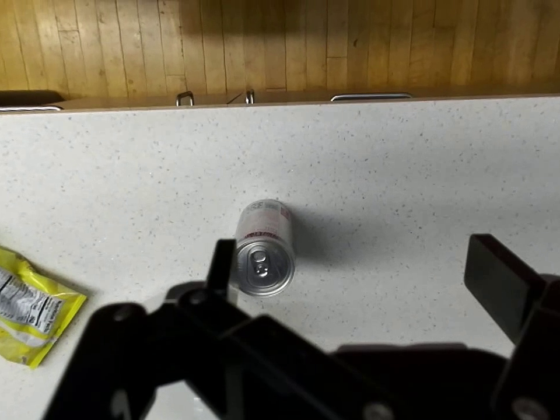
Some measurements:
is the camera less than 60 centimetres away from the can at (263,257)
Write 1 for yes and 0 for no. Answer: 1
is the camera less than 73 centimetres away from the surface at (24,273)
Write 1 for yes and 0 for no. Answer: 1
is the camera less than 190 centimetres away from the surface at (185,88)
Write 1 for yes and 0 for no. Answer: 1
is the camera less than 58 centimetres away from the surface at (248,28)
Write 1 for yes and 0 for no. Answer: 0
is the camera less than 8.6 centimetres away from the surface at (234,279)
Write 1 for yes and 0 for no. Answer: 0
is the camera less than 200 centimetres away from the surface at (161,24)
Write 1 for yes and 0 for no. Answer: 1
